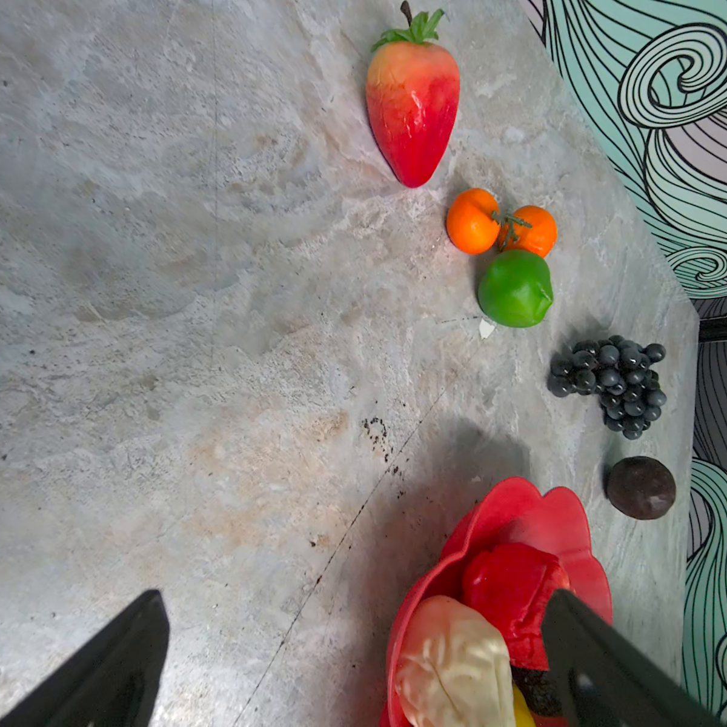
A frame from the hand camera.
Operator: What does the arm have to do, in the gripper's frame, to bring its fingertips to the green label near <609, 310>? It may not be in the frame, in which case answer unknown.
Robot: unknown
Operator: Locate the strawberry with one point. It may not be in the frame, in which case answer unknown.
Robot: <411, 106>
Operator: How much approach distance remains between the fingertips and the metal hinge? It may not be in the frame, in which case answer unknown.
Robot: unknown
